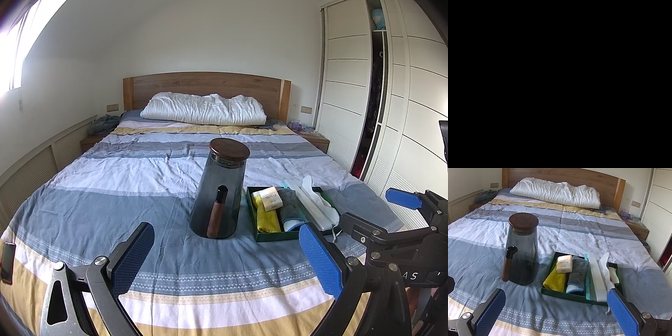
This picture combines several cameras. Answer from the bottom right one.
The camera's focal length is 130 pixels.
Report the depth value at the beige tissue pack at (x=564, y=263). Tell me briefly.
Along the camera's viewing axis, the beige tissue pack at (x=564, y=263) is 449 mm out.
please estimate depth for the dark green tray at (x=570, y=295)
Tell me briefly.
The camera sees the dark green tray at (x=570, y=295) at a depth of 389 mm.
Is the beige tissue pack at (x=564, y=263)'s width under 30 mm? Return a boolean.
False
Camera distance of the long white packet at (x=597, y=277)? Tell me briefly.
The long white packet at (x=597, y=277) sits 442 mm from the camera.
